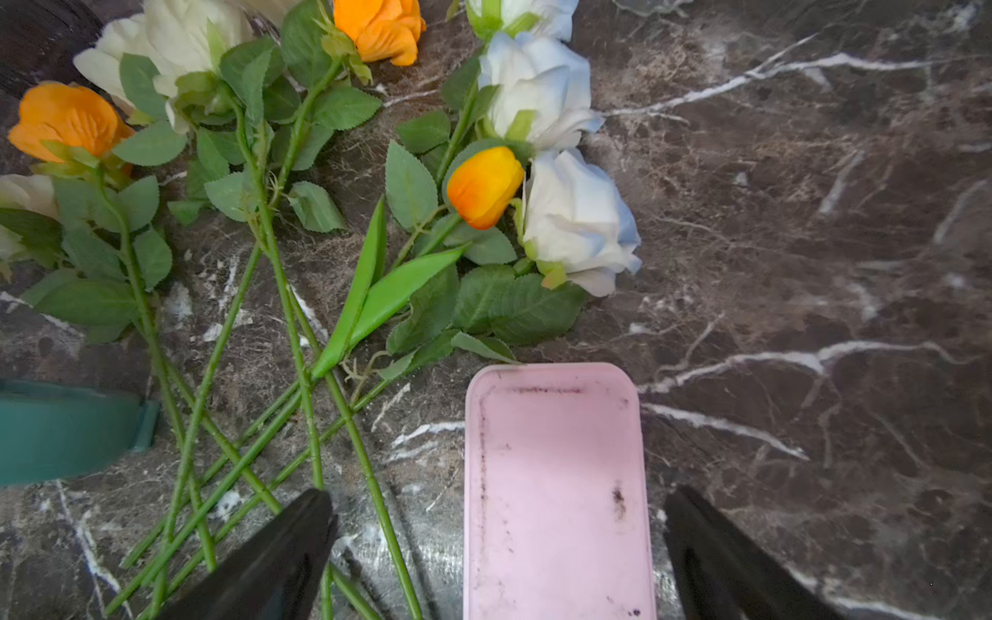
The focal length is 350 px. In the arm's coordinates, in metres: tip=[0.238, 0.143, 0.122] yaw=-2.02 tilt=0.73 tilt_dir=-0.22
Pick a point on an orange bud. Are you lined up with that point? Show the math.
Orange bud: pixel (483, 184)
Where the gripper would land if lowered straight down: (528, 459)
Gap right in the picture ≈ -0.020 m
Gap up in the picture ≈ 0.136 m
Picture right, in the arm's axes = (cos(yaw), sin(yaw)) = (cos(-2.02), sin(-2.02)) = (-0.434, -0.901)
Picture up, in the arm's axes = (-sin(yaw), cos(yaw)) = (0.901, -0.434)
Move = gap right · picture right + gap up · picture up = -0.020 · (-0.434, -0.901) + 0.136 · (0.901, -0.434) = (0.131, -0.041) m
Target = tip + move = (0.238, 0.143) + (0.131, -0.041) = (0.369, 0.102) m
Length of the move = √(0.131² + (-0.041)²) = 0.137 m
Lined up (within 0.02 m)? 0.137 ≥ 0.02, so no
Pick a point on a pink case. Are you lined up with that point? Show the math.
Pink case: pixel (558, 483)
Where the gripper would land if lowered straight down: (528, 459)
Gap right in the picture ≈ 0.015 m
Gap up in the picture ≈ -0.011 m
Picture right, in the arm's axes = (cos(yaw), sin(yaw)) = (cos(-2.02), sin(-2.02)) = (-0.434, -0.901)
Picture up, in the arm's axes = (-sin(yaw), cos(yaw)) = (0.901, -0.434)
Move = gap right · picture right + gap up · picture up = 0.015 · (-0.434, -0.901) + (-0.011) · (0.901, -0.434) = (-0.016, -0.009) m
Target = tip + move = (0.238, 0.143) + (-0.016, -0.009) = (0.222, 0.134) m
Length of the move = √((-0.016)² + (-0.009)²) = 0.018 m
Lined up (within 0.02 m)? 0.018 < 0.02, so yes
